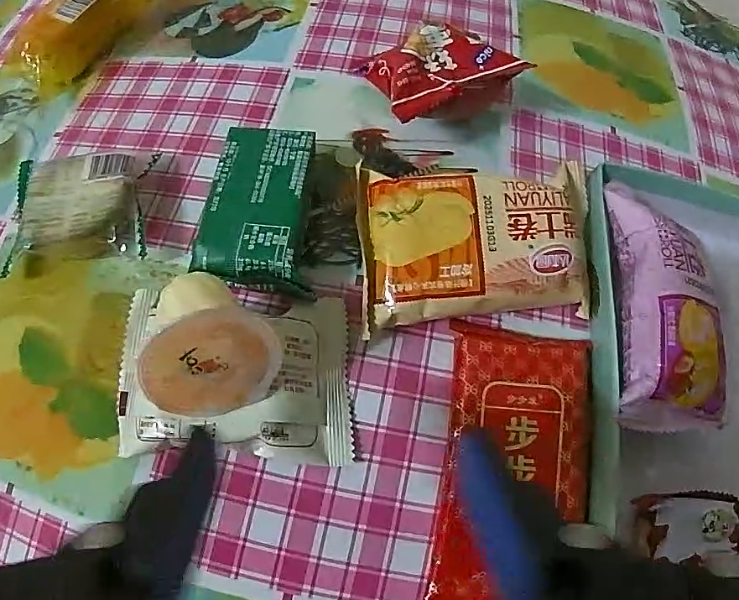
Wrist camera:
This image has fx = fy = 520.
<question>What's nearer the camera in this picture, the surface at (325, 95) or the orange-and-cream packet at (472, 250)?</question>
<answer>the orange-and-cream packet at (472, 250)</answer>
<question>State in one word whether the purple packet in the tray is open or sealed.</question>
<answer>Sealed</answer>
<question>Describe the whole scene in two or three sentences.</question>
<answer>Several wrapped snacks in red, green, cream and clear packaging are spread over a tablecloth with pink checks and fruit pictures. On the right, a pale green-edged tray or box holds a purple packet and a smaller brown-and-white one. Two dark gripper fingers reach in from the bottom edge.</answer>
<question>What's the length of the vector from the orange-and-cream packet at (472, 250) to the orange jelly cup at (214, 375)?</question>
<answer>10.0 centimetres</answer>
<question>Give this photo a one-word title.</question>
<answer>Snacks</answer>
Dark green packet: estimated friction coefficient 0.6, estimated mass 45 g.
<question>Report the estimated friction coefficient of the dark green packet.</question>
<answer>0.6</answer>
